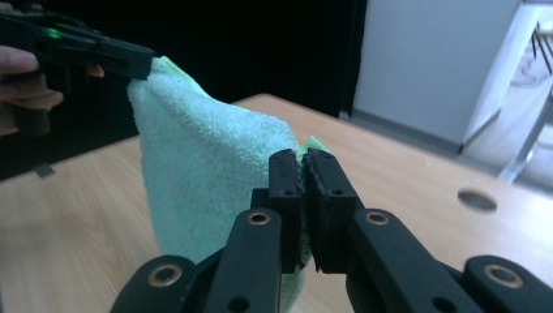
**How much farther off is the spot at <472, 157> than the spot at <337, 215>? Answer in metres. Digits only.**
1.53

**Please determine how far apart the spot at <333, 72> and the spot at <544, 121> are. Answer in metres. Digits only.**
1.06

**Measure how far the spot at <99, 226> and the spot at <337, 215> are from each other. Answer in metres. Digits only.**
0.40

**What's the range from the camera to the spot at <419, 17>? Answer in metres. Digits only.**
1.53

